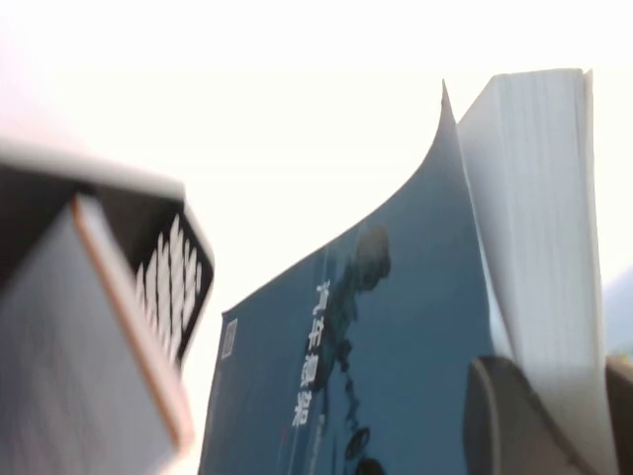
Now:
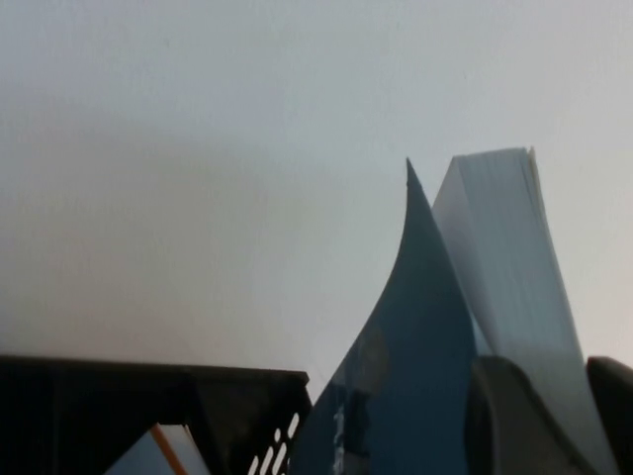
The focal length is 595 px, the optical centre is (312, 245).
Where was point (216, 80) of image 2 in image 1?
out of view
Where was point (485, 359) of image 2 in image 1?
on the gripper
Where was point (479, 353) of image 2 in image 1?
on the gripper
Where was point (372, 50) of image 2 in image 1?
out of view
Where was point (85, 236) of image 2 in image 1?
out of view
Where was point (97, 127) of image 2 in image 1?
out of view
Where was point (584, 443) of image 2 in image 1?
on the gripper
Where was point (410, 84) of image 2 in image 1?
out of view
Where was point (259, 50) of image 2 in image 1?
out of view
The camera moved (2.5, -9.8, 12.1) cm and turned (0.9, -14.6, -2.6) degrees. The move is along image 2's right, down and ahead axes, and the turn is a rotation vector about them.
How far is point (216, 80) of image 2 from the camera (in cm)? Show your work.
Same point in image 1: out of view, so can't triangulate
Depth ≈ 28.9 cm
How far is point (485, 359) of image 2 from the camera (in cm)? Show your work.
Same point in image 1: it moves with the camera, so can't triangulate
Depth ≈ 10.7 cm
